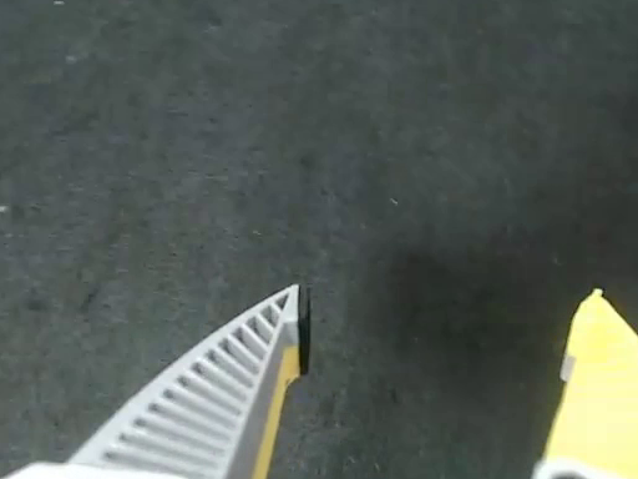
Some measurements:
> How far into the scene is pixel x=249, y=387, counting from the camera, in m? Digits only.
0.098
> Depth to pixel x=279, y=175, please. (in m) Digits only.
0.163
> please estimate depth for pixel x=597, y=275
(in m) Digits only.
0.155
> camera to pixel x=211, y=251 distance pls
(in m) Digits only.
0.165
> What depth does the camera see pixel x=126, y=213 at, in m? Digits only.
0.167
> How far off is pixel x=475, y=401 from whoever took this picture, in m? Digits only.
0.159
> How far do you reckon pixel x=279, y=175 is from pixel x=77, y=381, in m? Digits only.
0.084
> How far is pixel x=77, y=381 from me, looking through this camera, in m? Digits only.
0.169
